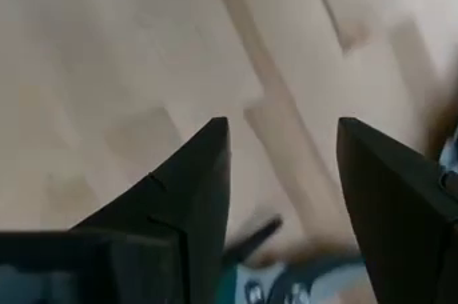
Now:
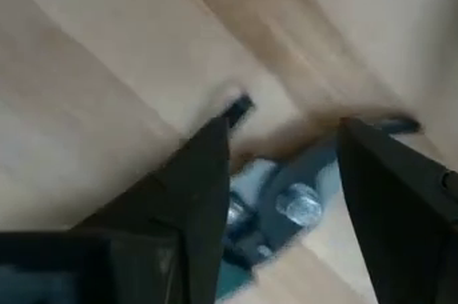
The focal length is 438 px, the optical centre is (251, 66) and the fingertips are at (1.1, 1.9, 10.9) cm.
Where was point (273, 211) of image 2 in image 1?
[278, 303]
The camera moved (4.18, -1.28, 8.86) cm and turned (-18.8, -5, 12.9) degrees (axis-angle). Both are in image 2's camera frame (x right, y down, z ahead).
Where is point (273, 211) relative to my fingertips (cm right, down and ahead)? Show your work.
Match in image 1: (278, 303)
Lens distortion: small
Corrected for the turn = (278, 303) rotated by (18.8, 5, -12.9) degrees = (344, 128)
Shift in y = 128 - 211 = -83 px
Pixels from centre = 128 - 66 = 62 px
Depth = (focal length × move down - pixels from centre × move ahead) / shift = (438 × (-1.28) - 62 × 8.86) / (-83) = (-560.64 - 549.32) / (-83) = -1109.96 / (-83) = 13.4 cm
Right of the camera = (x - centre x) × depth / focal length = (273 - 251) × 13.4 / 438 = 0.7 cm
Down from the camera = (y - centre y) × depth / focal length = (211 - 66) × 13.4 / 438 = 4.4 cm
Offset = (right, down, depth) - fingertips = (0.7, 4.4, 13.4) - (1.1, 1.9, 10.9) = (-0.4, 2.5, 2.5) cm
Would closing now pinch that exact spot? no
